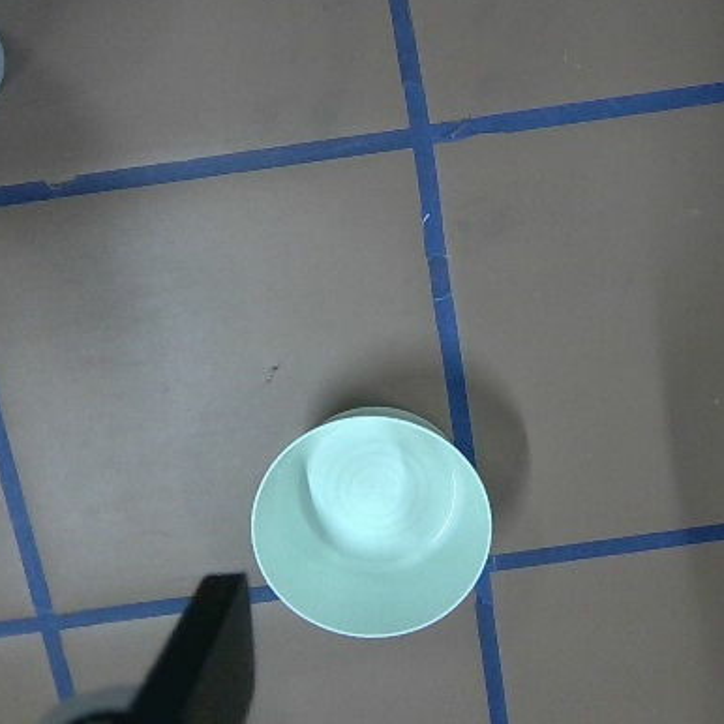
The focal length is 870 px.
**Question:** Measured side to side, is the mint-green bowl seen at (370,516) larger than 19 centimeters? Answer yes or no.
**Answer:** no

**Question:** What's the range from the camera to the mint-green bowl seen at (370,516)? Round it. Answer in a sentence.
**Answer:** From the lens, the mint-green bowl seen at (370,516) is about 48 centimeters away.

